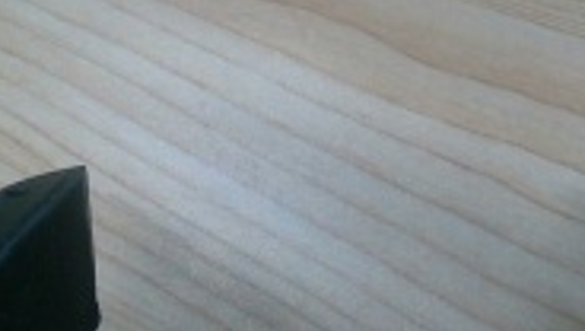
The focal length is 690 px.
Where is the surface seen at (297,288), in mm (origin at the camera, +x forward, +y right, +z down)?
(117, 1, 21)

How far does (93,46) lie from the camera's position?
154 mm

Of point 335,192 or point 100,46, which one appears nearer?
point 335,192

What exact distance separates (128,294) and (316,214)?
0.04 meters

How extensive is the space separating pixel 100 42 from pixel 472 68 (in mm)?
81

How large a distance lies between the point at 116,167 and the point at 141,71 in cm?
2.4

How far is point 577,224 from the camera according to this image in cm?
11.8

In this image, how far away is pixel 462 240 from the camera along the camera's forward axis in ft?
0.39

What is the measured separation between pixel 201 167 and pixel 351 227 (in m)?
0.03

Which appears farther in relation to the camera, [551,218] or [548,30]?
[548,30]

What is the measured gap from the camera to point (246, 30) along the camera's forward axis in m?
0.15

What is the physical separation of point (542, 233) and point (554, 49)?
0.04m

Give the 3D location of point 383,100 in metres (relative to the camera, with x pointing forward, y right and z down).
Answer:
(0.137, 0.018, -0.013)

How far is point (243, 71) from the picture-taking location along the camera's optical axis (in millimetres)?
145

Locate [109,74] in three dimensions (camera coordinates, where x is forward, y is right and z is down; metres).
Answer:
(0.149, -0.039, -0.019)

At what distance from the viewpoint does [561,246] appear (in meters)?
0.12

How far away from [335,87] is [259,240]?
0.04m

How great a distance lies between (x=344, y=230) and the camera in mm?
122

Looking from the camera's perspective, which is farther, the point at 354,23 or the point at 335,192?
the point at 354,23

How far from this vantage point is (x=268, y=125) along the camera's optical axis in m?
0.14

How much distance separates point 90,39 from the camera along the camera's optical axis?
15.5 cm
